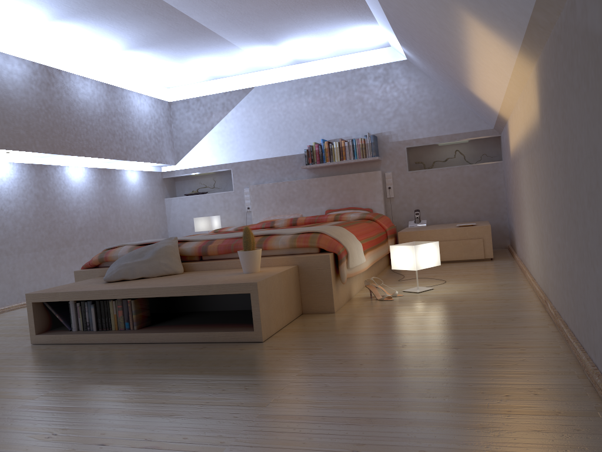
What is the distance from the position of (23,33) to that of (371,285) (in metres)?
3.67

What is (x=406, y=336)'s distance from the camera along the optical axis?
2.48 m

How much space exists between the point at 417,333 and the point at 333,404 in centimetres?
90

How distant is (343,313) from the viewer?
3137 mm

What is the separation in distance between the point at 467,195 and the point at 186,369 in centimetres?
431

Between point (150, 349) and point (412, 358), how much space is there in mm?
1368

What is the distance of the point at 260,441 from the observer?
4.92ft

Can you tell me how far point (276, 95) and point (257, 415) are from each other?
17.1ft

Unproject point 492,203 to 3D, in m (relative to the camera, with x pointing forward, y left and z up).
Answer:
(5.69, -2.09, 0.24)

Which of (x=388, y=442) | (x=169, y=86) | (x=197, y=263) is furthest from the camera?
(x=169, y=86)

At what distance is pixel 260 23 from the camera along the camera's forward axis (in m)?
4.80

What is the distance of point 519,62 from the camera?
8.84 ft

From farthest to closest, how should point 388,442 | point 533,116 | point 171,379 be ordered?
point 533,116 → point 171,379 → point 388,442

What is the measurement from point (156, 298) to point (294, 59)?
12.1ft

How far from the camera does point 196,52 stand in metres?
5.48

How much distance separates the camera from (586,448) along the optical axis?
128 centimetres

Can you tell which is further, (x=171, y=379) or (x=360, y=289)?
(x=360, y=289)

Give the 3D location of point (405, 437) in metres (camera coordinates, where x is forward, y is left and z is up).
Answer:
(1.43, -0.29, -0.58)

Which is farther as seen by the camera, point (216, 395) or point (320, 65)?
point (320, 65)

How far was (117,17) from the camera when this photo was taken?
436 cm

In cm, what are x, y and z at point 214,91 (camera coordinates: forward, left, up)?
(664, 110, 171)

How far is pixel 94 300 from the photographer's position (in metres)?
3.07

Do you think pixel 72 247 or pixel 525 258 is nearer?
pixel 525 258
